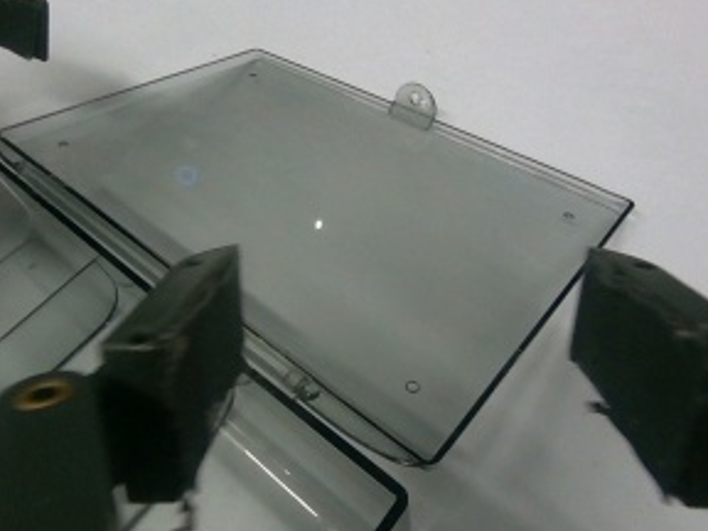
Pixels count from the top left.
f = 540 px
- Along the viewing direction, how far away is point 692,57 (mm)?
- 220 millimeters or so.
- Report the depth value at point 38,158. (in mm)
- Estimated at 238 millimeters.
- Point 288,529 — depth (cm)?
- 13.7 centimeters.
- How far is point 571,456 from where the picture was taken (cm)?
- Roughly 14.0 centimeters from the viewpoint.
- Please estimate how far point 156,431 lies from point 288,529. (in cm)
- I get 8.3 centimeters.
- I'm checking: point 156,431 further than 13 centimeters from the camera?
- no
